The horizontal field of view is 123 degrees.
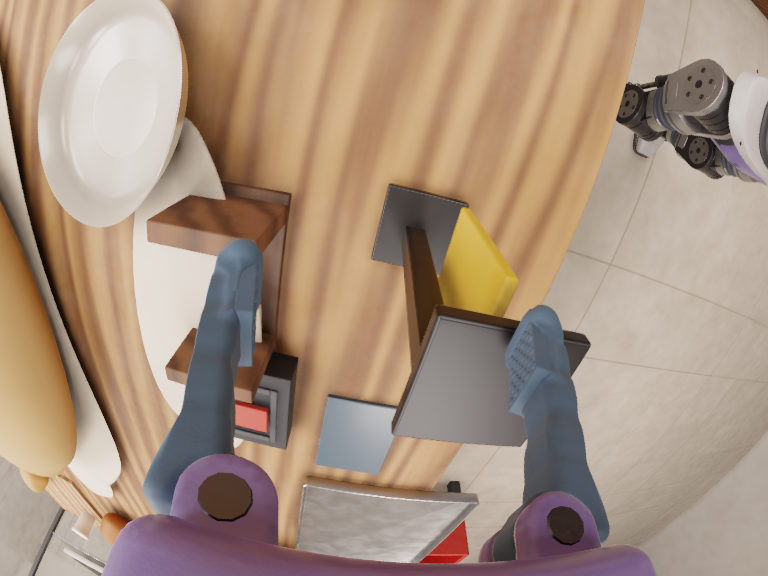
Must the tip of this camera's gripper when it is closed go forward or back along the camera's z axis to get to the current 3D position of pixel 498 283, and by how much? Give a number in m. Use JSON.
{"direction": "forward", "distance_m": 0.038}

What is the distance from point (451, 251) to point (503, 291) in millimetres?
110

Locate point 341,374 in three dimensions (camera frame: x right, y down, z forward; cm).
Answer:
(-5.5, 11.1, 44.9)

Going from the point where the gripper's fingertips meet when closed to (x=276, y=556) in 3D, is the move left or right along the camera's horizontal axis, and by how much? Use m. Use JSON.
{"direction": "left", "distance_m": 0.017}

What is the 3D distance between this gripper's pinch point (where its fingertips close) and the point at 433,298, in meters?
0.093

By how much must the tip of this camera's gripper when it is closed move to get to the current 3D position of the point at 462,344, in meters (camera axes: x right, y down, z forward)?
(0.029, 0.018, 0.011)

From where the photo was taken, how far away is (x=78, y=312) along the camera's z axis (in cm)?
41.4

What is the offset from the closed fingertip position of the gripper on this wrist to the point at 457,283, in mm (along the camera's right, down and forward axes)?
(47, -9, 107)

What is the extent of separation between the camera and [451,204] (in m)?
0.329

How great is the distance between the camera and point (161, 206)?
311mm

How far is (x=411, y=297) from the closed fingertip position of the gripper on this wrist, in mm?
98

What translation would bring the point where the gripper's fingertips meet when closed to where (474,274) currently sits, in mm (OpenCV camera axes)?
(51, -14, 76)

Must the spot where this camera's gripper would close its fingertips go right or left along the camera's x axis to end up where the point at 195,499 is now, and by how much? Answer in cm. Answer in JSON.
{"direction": "left", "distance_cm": 3.4}

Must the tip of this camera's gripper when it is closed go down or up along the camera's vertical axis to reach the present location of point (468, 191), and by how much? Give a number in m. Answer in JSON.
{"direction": "up", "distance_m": 0.100}

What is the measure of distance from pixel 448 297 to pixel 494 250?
7.1 cm

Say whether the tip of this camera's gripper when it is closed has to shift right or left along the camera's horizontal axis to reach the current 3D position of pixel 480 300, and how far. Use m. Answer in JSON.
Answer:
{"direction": "right", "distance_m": 0.050}

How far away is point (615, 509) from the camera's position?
2.681 m

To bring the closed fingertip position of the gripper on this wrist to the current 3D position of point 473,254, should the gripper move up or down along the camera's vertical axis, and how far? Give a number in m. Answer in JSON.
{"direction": "up", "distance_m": 0.027}

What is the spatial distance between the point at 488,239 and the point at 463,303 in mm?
43

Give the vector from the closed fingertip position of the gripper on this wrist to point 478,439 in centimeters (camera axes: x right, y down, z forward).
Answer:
(4.8, 7.7, 4.4)
